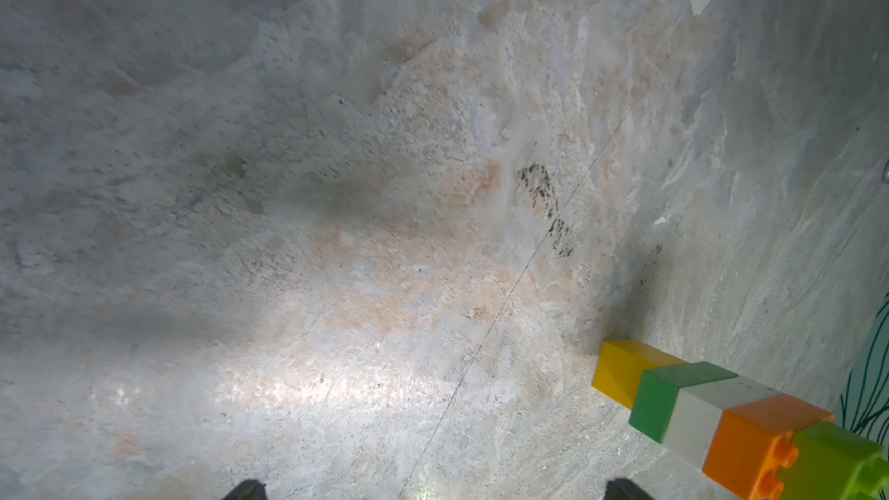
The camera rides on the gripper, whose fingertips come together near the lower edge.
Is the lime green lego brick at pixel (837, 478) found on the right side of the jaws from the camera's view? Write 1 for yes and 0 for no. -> 1
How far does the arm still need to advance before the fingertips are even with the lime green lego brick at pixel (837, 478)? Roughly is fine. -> About 30 mm, forward only.
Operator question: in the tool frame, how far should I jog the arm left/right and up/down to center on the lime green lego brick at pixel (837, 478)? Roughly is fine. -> It's 162 mm to the right and 35 mm down.
